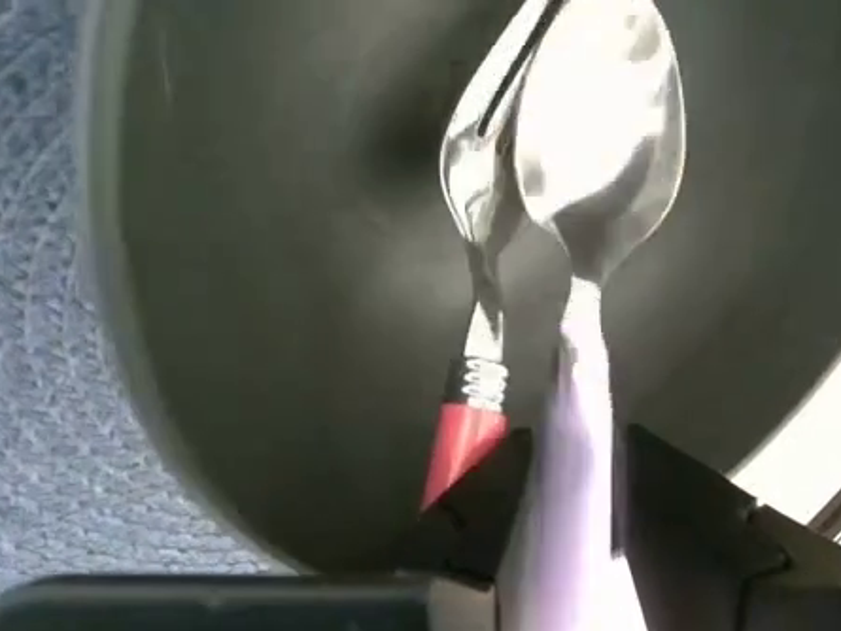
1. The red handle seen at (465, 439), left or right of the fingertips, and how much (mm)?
To line the gripper up with the red handle seen at (465, 439), it needs to move 18 mm left.
